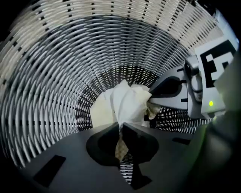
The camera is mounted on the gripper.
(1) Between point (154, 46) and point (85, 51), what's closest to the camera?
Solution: Point (85, 51).
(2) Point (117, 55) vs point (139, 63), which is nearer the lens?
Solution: Point (117, 55).
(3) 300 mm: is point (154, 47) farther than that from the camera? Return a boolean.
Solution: False
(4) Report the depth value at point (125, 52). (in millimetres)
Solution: 141 mm.
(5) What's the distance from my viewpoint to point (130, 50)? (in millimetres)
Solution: 138 mm.
